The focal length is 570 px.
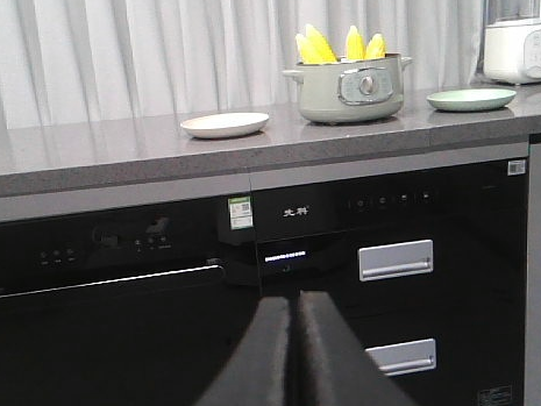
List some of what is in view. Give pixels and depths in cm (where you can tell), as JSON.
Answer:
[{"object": "white plate", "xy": [225, 126]}, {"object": "pale green pot", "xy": [350, 92], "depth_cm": 118.2}, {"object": "light green plate", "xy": [472, 100]}]

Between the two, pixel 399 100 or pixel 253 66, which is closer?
pixel 399 100

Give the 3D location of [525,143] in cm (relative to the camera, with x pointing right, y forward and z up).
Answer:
(52.6, 117.6, 12.3)

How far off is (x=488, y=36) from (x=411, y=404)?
177.1 centimetres

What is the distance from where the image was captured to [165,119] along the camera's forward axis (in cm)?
157.6

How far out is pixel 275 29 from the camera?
5.360 ft

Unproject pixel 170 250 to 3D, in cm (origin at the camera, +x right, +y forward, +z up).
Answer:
(-19.7, 114.9, -9.4)

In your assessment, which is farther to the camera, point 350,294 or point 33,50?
point 33,50

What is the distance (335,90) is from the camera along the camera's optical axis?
46.98 inches

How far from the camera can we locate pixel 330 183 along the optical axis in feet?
3.77

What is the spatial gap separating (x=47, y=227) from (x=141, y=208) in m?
0.17

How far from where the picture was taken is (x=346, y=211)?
117.3 centimetres

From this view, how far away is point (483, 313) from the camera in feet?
4.21

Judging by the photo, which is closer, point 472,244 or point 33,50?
point 472,244

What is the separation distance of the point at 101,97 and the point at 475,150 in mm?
1044

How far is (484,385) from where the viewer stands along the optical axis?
1.34 meters

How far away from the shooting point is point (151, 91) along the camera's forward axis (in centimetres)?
166.9

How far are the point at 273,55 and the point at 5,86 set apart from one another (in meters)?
0.75
